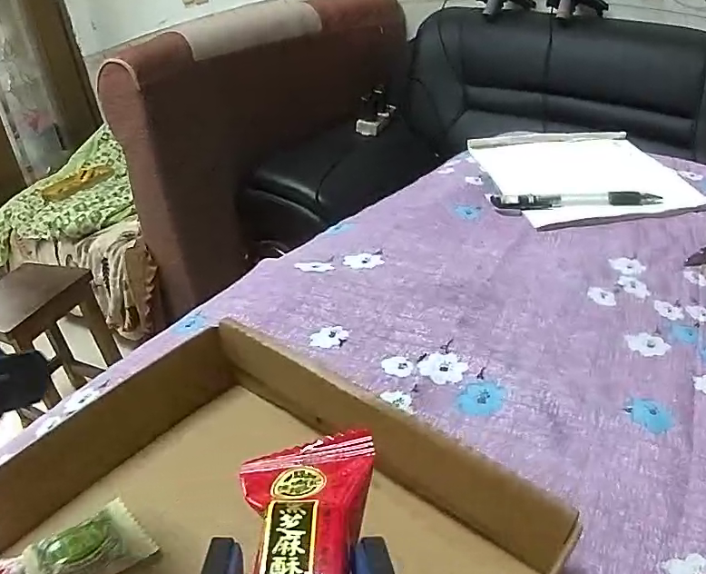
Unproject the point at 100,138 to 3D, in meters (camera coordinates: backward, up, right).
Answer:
(-2.415, 0.758, -1.166)

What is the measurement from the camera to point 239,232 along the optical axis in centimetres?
140.8

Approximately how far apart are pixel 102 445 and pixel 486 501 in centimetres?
18.0

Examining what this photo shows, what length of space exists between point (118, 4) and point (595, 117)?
2.46 metres

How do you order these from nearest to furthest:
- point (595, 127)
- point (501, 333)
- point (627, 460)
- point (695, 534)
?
point (695, 534), point (627, 460), point (501, 333), point (595, 127)

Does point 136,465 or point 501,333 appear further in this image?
point 501,333

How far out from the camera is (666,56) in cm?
109.5

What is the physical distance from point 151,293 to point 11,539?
1292 millimetres

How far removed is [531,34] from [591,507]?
1373mm

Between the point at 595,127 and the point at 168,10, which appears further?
the point at 168,10

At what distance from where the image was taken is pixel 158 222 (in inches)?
51.27

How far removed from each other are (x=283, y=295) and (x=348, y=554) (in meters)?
0.26

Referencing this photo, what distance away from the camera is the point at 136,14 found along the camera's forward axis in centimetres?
248.6

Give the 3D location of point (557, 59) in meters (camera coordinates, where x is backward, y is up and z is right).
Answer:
(-1.246, 0.583, 0.507)

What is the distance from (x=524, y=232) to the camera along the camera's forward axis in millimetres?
408

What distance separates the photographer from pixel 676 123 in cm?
110.6

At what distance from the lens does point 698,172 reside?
480 millimetres

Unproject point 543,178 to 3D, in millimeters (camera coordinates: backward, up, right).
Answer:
(-479, 103, 170)

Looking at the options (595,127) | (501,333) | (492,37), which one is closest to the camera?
(501,333)

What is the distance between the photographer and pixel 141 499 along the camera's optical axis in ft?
0.74

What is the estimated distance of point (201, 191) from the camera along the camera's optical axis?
1.29 meters

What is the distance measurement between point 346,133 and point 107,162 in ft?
4.44

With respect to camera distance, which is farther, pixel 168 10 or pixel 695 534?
pixel 168 10
